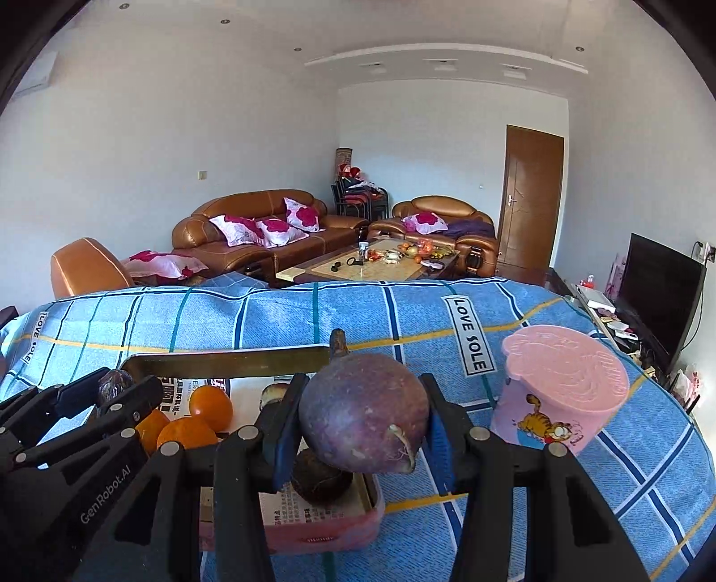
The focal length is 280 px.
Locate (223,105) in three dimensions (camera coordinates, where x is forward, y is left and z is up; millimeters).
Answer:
(1968, 1400, 2067)

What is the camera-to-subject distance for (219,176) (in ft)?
7.46

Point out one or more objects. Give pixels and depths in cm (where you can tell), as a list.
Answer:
- large purple fruit [364,423]: 7.5 cm
- pink lidded cup [559,393]: 12.3 cm
- dark screen [657,286]
- tin box [223,358]: 21.0 cm

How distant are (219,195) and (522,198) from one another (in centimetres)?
385.4

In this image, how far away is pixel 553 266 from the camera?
334.3cm

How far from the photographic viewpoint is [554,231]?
3.17 meters

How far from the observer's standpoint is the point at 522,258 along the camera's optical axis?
3530 mm

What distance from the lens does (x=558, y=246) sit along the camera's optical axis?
3189 millimetres

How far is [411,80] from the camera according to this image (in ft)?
10.16

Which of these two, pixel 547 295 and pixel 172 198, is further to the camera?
pixel 172 198

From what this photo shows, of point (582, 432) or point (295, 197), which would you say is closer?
point (582, 432)

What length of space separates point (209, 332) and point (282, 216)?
2.76 m

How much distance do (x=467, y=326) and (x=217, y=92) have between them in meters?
3.10

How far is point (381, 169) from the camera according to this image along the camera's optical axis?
12.616 ft

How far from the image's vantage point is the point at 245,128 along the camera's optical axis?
233.0 centimetres

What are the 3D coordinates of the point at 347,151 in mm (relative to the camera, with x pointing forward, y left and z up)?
(3920, 210, 2525)

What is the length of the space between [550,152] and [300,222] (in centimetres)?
356.8

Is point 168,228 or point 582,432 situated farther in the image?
point 168,228
